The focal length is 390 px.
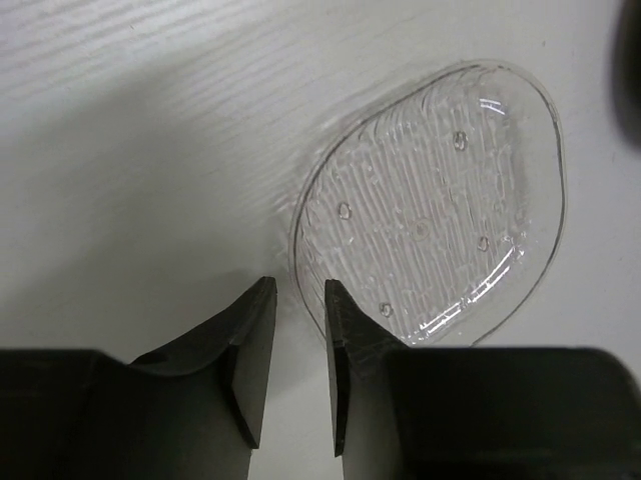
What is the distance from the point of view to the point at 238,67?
135 millimetres

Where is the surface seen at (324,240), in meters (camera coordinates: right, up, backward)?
(0.005, 0.001, -0.174)

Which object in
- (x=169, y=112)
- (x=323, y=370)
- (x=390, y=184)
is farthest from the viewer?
(x=323, y=370)

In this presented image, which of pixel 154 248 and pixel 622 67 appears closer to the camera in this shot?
pixel 154 248

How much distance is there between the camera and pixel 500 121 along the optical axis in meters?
0.19

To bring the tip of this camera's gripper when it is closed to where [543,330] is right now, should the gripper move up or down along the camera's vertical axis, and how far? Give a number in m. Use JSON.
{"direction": "down", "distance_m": 0.043}

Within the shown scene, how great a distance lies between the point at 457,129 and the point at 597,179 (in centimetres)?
11.6

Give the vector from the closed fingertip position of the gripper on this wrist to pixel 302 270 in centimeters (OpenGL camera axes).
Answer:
(0.1, 0.5, -2.6)

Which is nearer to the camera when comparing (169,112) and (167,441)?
(167,441)

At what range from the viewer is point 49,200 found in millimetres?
128

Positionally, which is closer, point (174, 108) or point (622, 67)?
point (174, 108)

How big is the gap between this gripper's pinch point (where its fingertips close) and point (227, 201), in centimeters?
4.3

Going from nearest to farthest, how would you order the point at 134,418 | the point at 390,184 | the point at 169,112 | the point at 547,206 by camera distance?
1. the point at 134,418
2. the point at 169,112
3. the point at 390,184
4. the point at 547,206

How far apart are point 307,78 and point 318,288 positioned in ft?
0.30

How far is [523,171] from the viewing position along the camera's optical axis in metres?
0.20

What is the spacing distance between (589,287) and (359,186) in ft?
0.68

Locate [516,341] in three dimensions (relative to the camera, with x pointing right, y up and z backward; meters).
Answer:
(0.136, -0.065, -0.261)

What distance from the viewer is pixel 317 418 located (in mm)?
214

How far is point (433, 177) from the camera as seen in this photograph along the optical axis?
184mm

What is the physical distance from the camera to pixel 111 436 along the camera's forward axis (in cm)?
4.1

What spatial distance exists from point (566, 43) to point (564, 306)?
169 mm

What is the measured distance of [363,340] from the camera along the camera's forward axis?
86 mm

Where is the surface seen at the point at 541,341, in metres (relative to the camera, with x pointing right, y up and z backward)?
(0.160, -0.068, -0.273)

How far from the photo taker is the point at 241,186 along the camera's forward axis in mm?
151

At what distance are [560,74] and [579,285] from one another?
5.77 inches

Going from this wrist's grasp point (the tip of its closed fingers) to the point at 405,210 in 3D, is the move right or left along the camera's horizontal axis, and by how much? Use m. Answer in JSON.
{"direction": "right", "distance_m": 0.049}
